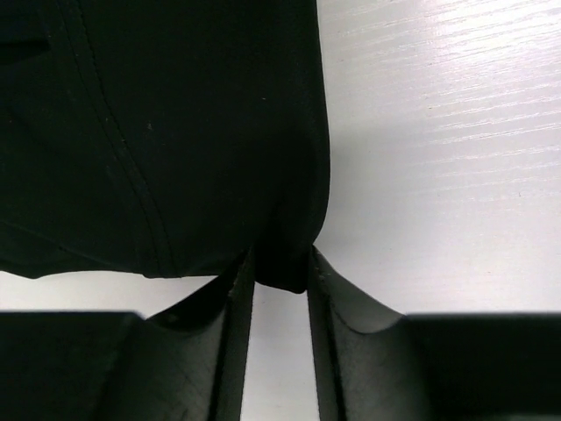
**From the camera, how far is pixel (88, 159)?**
Around 5.9 inches

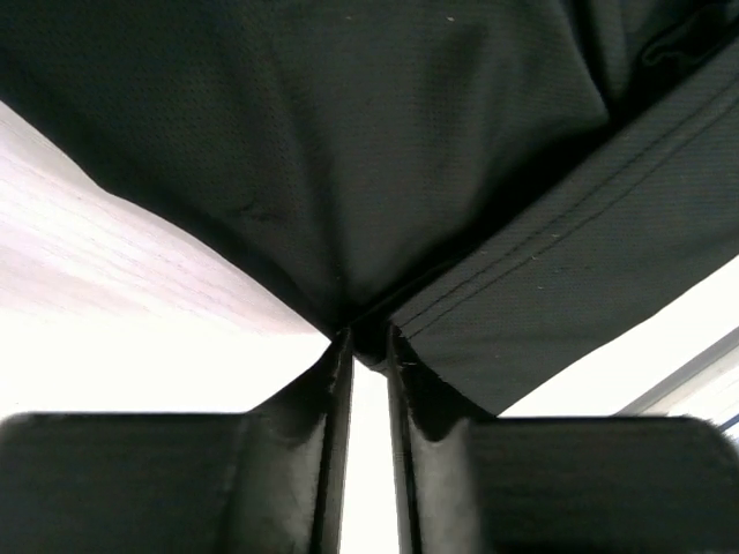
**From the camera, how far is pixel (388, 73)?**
Around 4.3 inches

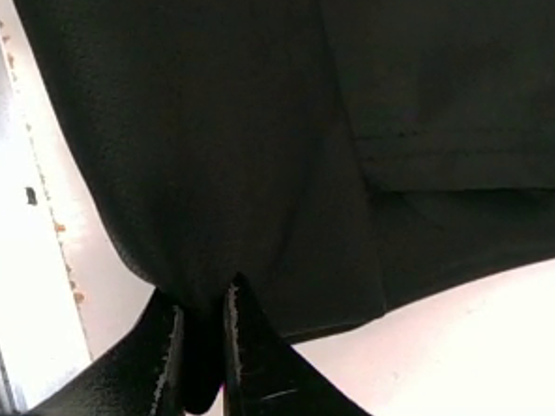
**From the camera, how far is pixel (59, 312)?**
Around 7.3 inches

